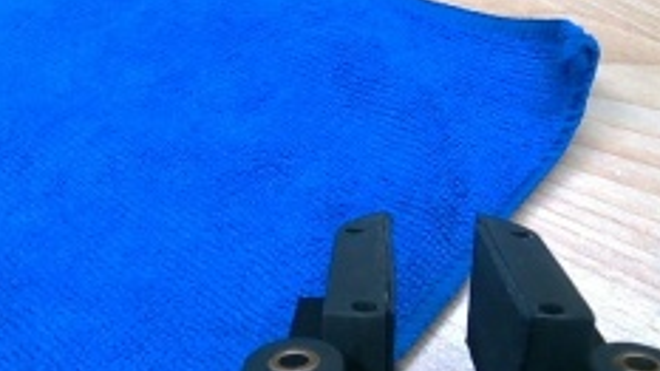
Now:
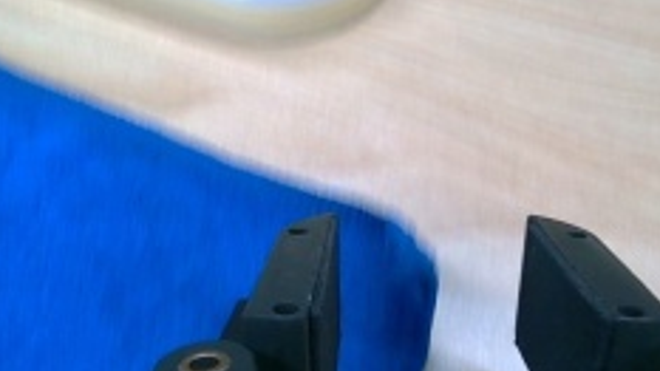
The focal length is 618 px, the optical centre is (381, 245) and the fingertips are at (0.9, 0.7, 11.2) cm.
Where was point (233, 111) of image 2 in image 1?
out of view
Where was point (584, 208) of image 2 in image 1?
out of view
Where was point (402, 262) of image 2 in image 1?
[572, 42]
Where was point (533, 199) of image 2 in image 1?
out of view
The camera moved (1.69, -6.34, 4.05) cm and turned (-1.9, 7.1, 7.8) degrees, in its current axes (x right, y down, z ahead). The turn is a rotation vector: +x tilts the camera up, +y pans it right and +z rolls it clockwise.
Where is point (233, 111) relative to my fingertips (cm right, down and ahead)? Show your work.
Same point in image 1: out of view, so can't triangulate
Depth by eye: about 16.6 cm
Right of the camera = (x - centre x) * depth / focal length = (233 - 381) * 16.6 / 618 = -4.0 cm
Down from the camera = (y - centre y) * depth / focal length = (111 - 245) * 16.6 / 618 = -3.6 cm
From the fingertips = (right, down, depth) - fingertips = (-4.0, -3.6, 16.6) - (0.9, 0.7, 11.2) = (-4.9, -4.3, 5.4) cm
Between the fingers? no
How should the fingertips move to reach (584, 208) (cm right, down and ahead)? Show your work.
Same point in image 1: out of view, so can't triangulate
Depth by eye: about 14.5 cm
Right of the camera = (x - centre x) * depth / focal length = (584 - 381) * 14.5 / 618 = 4.8 cm
Down from the camera = (y - centre y) * depth / focal length = (208 - 245) * 14.5 / 618 = -0.9 cm
From the fingertips = (right, down, depth) - fingertips = (4.8, -0.9, 14.5) - (0.9, 0.7, 11.2) = (3.9, -1.6, 3.3) cm
Between the fingers? no
